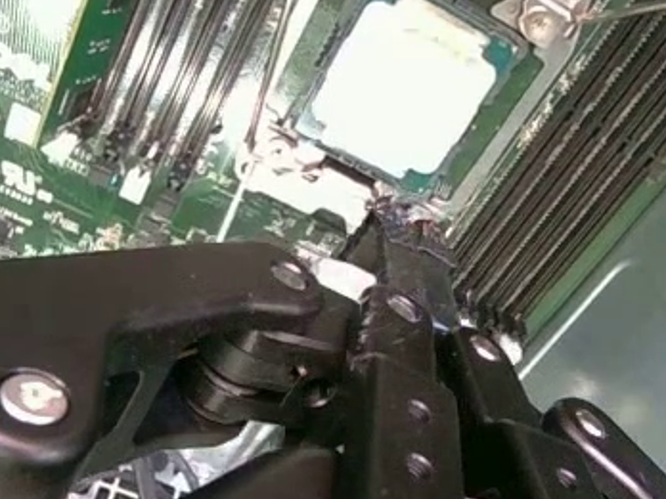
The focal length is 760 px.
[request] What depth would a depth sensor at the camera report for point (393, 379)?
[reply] 95 millimeters
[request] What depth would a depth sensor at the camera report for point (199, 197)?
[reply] 250 millimeters
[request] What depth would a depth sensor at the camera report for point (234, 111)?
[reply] 234 millimeters
